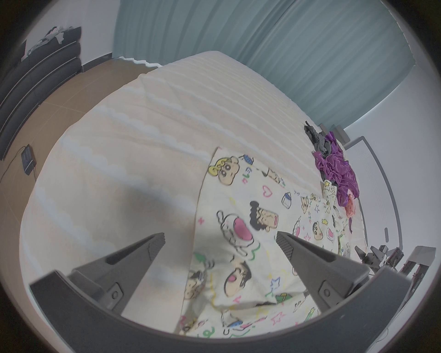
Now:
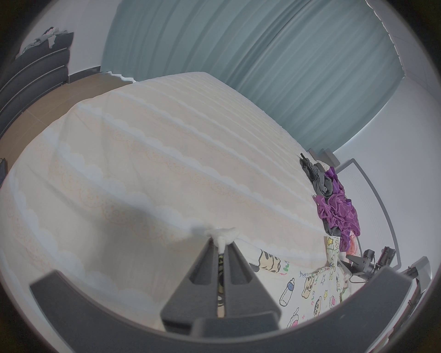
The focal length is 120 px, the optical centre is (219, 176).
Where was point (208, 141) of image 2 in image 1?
[230, 100]
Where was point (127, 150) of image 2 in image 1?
[188, 99]
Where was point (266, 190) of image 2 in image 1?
[269, 132]
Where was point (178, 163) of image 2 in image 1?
[216, 108]
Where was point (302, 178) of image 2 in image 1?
[303, 138]
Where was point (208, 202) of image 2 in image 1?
[234, 126]
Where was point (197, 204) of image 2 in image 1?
[229, 126]
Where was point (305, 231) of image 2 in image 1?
[300, 165]
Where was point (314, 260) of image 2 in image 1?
[308, 186]
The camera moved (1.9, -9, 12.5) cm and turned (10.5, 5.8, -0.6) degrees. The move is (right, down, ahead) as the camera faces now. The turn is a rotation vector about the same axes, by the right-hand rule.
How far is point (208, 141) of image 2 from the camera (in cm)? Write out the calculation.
Same point in image 1: (230, 100)
Lens distortion: too large to triangulate
Estimated depth ~ 20.6 cm
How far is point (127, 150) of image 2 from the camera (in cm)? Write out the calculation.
Same point in image 1: (188, 99)
Lens distortion: too large to triangulate
Estimated depth ~ 11.6 cm
